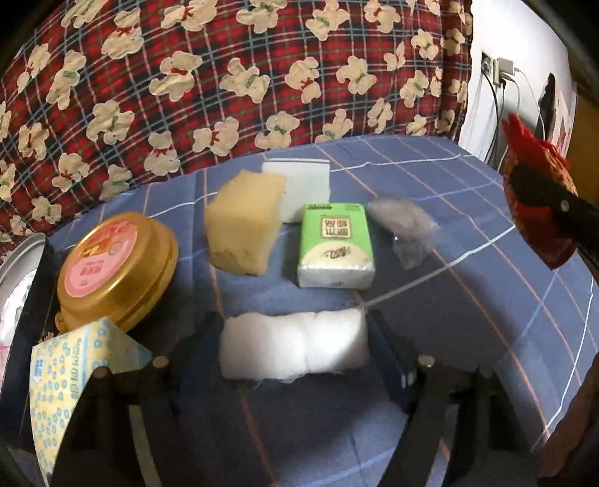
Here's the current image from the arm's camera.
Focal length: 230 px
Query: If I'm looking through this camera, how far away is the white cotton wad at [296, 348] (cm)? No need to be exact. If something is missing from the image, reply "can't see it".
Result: 10 cm
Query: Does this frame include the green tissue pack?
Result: yes
